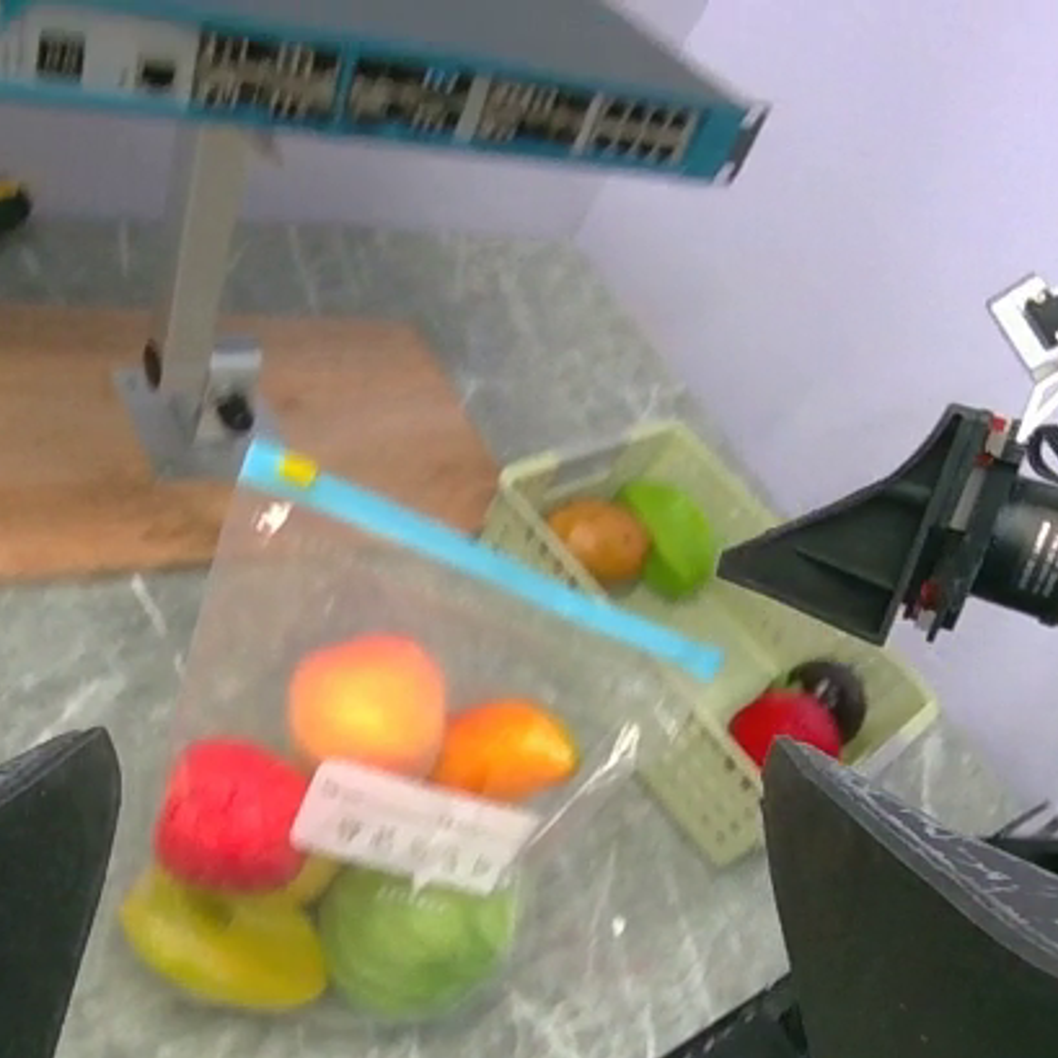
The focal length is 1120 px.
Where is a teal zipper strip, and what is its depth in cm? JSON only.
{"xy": [283, 472], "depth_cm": 42.1}
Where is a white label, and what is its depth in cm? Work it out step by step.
Position in the image: (376, 821)
Edge pixels: (403, 872), (427, 787)
Apparent size = √((427 − 403)² + (872 − 787)²) = 88 px
Physical size ≈ 3.8 cm
Distance = focal length × physical size / apparent size = 1120 × 3.8 / 88 = 48.4 cm
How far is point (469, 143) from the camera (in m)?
0.509
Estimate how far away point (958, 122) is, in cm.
83.9
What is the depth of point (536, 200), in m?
1.081
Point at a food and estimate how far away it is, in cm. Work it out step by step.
Position in the image: (368, 686)
Edge pixels: (289, 685), (445, 713)
Apparent size = √((445 − 289)² + (713 − 685)²) = 158 px
Physical size ≈ 7.1 cm
Distance = focal length × physical size / apparent size = 1120 × 7.1 / 158 = 50.3 cm
